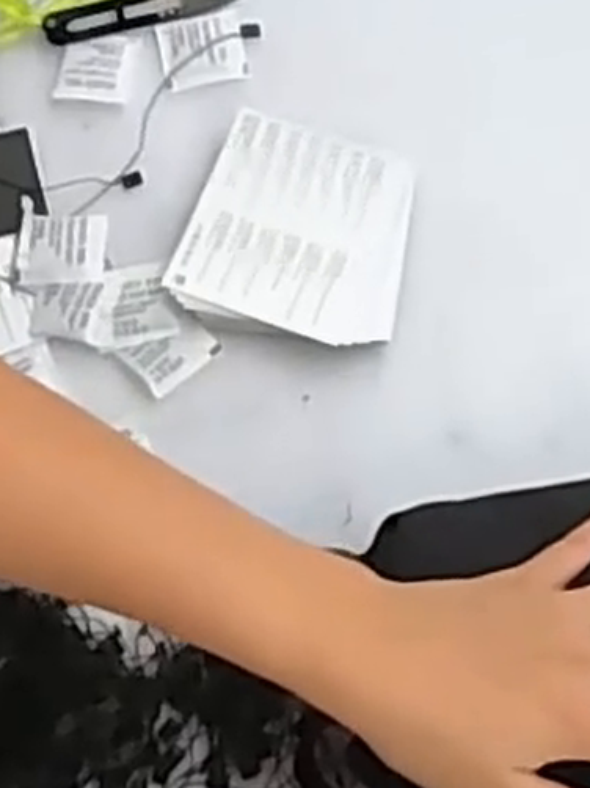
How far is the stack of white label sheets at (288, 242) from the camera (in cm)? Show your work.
Edges: (192, 210), (402, 277)
Physical size ≈ 10.7 cm
Apparent size = √((402 - 192)² + (277 - 210)²) = 220 px
Focal length ≈ 1260 px
Depth = focal length · physical size / apparent size = 1260 · 10.7 / 220 = 61.3 cm
